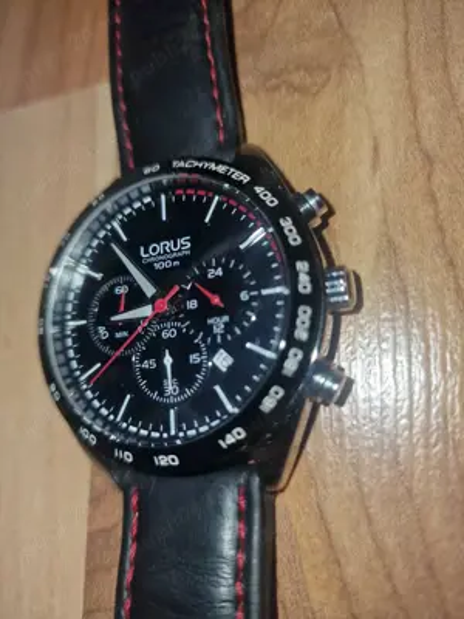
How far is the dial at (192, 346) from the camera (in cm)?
5.5
